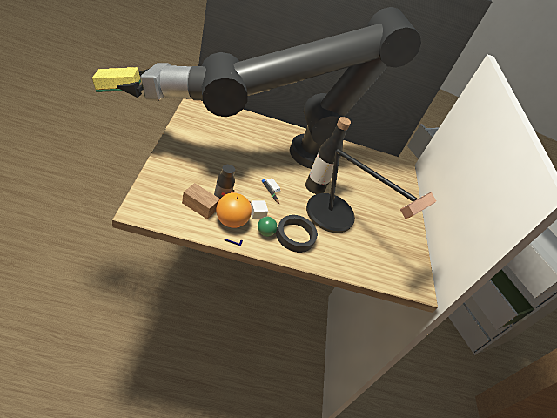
The camera is separated from the ball at (267, 225) by 38.1 inches.
The camera sees the sponge at (114, 78) at a depth of 37.8 inches.
From the viewpoint of this photo, the block at (200, 200) is 38.2 inches away.
The distance from the camera to pixel (271, 185) is 43.8 inches.
